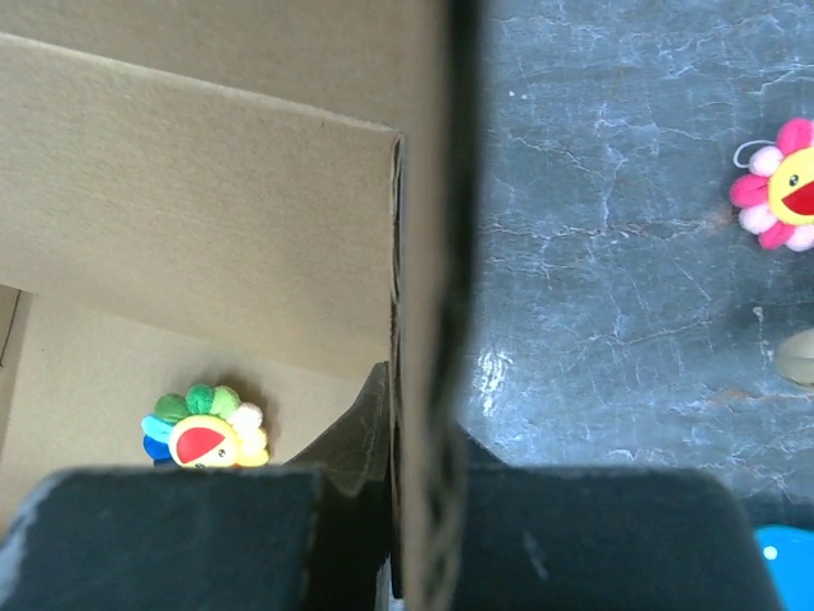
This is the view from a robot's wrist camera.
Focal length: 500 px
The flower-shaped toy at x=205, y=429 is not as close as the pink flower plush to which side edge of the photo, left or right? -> Right.
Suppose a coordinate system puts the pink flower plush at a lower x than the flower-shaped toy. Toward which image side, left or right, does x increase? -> Left.
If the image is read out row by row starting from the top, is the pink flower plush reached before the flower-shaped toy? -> Yes.
